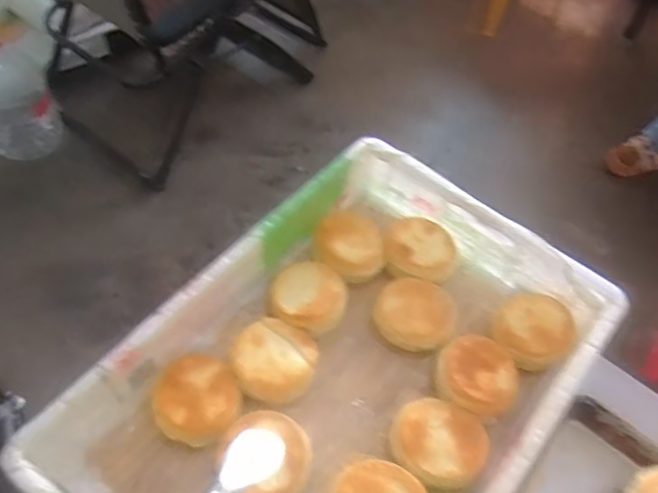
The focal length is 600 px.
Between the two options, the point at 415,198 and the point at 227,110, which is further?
the point at 227,110

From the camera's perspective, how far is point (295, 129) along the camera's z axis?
2.056 m

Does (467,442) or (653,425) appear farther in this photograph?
(653,425)

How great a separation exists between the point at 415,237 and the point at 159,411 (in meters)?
0.399

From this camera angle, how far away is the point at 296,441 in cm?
66.8

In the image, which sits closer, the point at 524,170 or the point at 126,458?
the point at 126,458

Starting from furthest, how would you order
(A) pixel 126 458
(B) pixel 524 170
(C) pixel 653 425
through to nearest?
1. (B) pixel 524 170
2. (C) pixel 653 425
3. (A) pixel 126 458

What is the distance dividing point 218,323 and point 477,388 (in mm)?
324

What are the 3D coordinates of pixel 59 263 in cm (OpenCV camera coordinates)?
(-78.6, 5.0, 177.7)

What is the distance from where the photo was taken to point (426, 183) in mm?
832

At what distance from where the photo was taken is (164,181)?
1.857m

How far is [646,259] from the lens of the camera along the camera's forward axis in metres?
1.759

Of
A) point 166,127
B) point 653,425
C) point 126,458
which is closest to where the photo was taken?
point 126,458

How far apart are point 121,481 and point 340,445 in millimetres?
243

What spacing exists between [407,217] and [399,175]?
0.203 ft

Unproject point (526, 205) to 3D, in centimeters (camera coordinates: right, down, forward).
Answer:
(65.2, -13.5, 195.7)

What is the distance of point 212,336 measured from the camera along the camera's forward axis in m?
0.750

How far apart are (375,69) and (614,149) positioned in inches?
37.04

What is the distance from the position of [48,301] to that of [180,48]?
2.753 feet

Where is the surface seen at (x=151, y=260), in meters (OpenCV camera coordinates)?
(-0.555, 0.045, 1.897)

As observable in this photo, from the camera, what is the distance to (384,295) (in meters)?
0.798

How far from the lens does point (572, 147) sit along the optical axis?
2.213m

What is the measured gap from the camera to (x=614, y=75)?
2489mm
